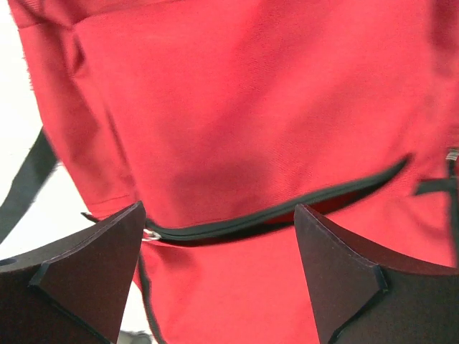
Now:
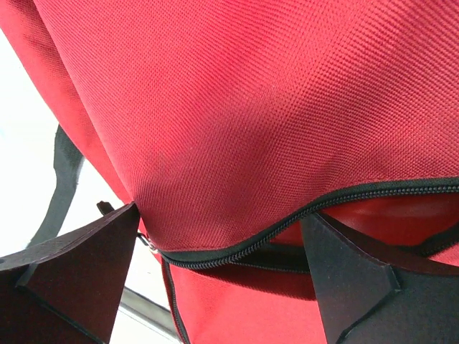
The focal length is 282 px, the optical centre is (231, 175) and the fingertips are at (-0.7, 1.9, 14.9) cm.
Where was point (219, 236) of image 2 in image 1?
[226, 215]
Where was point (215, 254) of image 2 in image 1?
[220, 225]
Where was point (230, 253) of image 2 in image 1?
[230, 225]
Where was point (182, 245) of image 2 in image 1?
[192, 221]
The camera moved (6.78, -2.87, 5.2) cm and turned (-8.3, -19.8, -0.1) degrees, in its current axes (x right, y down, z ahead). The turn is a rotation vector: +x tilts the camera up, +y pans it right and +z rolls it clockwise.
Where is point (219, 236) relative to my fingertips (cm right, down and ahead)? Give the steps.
Match in image 1: (226, 215)
Lens distortion: small
With the camera's turn undone = (226, 215) rotated by (8.3, 19.8, 0.1) degrees = (327, 175)
Shift in x = 327 − 219 = 108 px
Pixels from centre = 327 − 231 = 96 px
Depth = (focal length × move right − pixels from centre × move ahead) / shift = (282 × 6.78 − 96 × 5.2) / 108 = (1911.96 − 499.2) / 108 = 1412.76 / 108 = 13.1 cm
Right of the camera = (x − centre x) × depth / focal length = (219 − 231) × 13.1 / 282 = -0.6 cm
Down from the camera = (y − centre y) × depth / focal length = (236 − 175) × 13.1 / 282 = 2.8 cm
Offset = (right, down, depth) − fingertips = (-0.6, 2.8, 13.1) − (-0.7, 1.9, 14.9) = (0.1, 0.9, -1.8) cm
Is that point where the fingertips would close? yes
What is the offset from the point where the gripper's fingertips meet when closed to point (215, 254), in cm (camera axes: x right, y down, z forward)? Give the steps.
Match in image 1: (220, 225)
Lens distortion: small
With the camera's turn undone = (220, 225) rotated by (8.3, 19.8, 0.1) degrees = (320, 185)
Shift in x = 320 − 215 = 105 px
Pixels from centre = 320 − 231 = 89 px
Depth = (focal length × move right − pixels from centre × move ahead) / shift = (282 × 6.78 − 89 × 5.2) / 105 = (1911.96 − 462.8) / 105 = 1449.16 / 105 = 13.8 cm
Right of the camera = (x − centre x) × depth / focal length = (215 − 231) × 13.8 / 282 = -0.8 cm
Down from the camera = (y − centre y) × depth / focal length = (254 − 175) × 13.8 / 282 = 3.9 cm
Offset = (right, down, depth) − fingertips = (-0.8, 3.9, 13.8) − (-0.7, 1.9, 14.9) = (-0.1, 2.0, -1.1) cm
Is that point where the fingertips would close? yes
